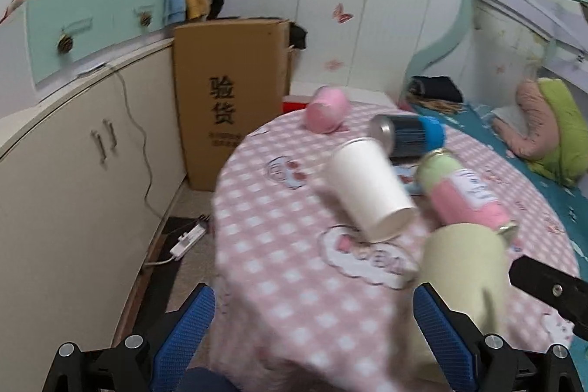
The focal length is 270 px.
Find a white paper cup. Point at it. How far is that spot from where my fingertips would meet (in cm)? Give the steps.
Where the fingertips would meet: at (313, 281), depth ≈ 13.1 cm
White paper cup: at (360, 173), depth ≈ 24.8 cm
Ahead = object depth − fingertip depth = 24.8 − 13.1 = 11.7 cm
Right of the fingertips ≈ 4.4 cm
Down from the fingertips ≈ -7.0 cm
Distance = √(ahead² + right² + down²) = √(11.7² + 4.4² + (-7.0)²) = 14.3 cm
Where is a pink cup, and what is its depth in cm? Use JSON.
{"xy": [329, 106], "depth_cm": 38.5}
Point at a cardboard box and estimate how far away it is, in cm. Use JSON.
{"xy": [229, 63], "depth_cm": 88.6}
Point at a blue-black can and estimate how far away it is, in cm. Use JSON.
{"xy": [406, 136], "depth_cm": 34.0}
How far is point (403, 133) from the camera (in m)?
0.338
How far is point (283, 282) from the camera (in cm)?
21.6
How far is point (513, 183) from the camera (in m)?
0.399
